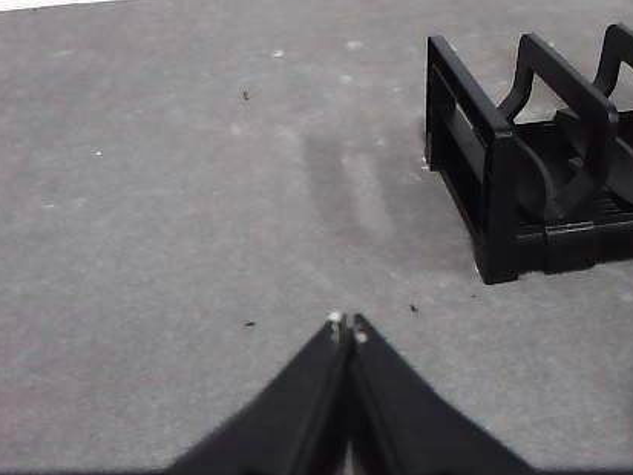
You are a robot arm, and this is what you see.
Operator: What's the depth to the point at 63,173? (in centimeters)
Robot: 43.6
Operator: Please tell me the depth of the point at 321,71 as seen from the camera. (in centimeters)
Robot: 53.4
Operator: Quick one: depth of the point at 28,353? (in centimeters)
Robot: 31.1
Operator: What's the range from the camera to the point at 213,16? (in centimeters)
Robot: 66.5
Operator: distance from camera to the point at 252,155? (in centimeters)
Robot: 43.4
Operator: Any idea how far the point at 469,184 is from the point at 28,353? (in centimeters)
Robot: 21.6
Operator: what depth is the point at 469,184 at
(in centimeters)
Robot: 34.2
